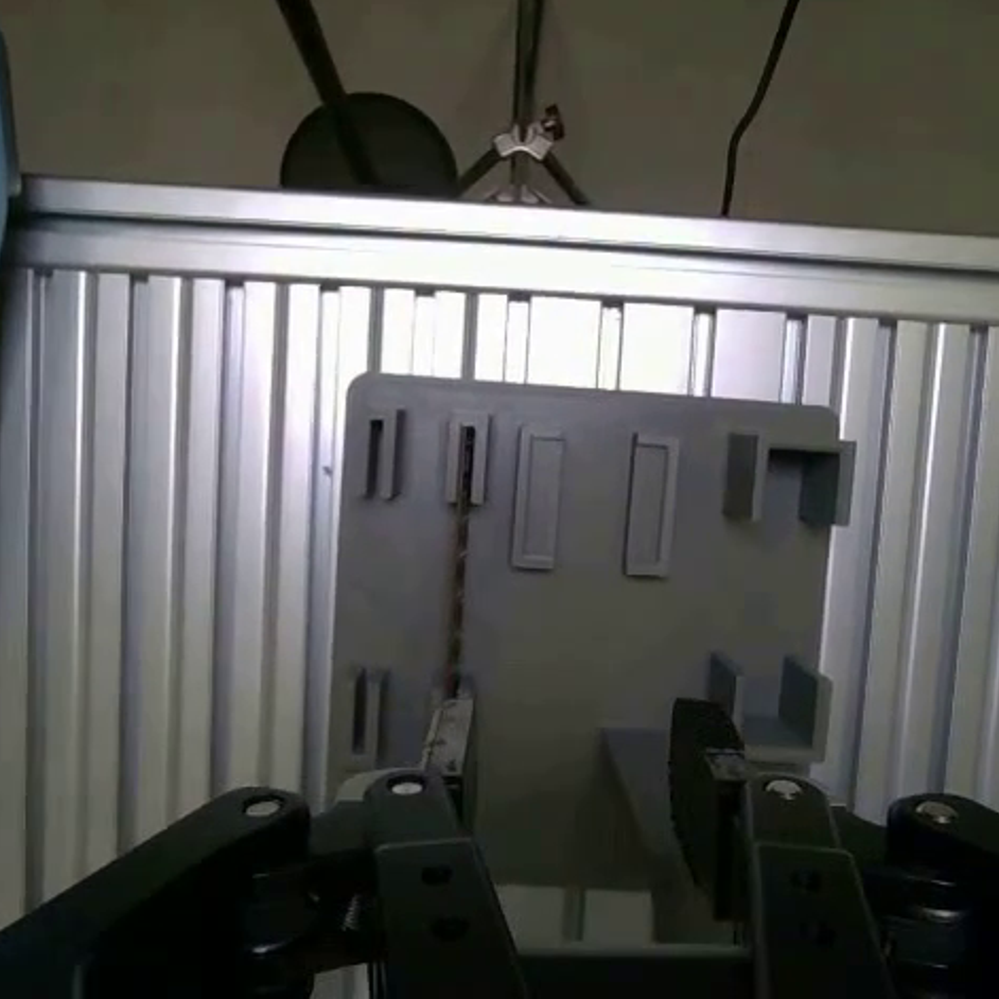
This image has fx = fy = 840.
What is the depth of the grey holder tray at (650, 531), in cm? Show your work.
True span ≈ 21.3 cm
Edge pixels: (568, 882), (602, 394)
Apparent span = √((602 - 568)² + (882 - 394)²) = 489 px
Depth = focal length · true span / apparent span = 840 · 21.3 / 489 = 36.6 cm
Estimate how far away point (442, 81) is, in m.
1.10
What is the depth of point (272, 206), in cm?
34.6
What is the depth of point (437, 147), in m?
1.11
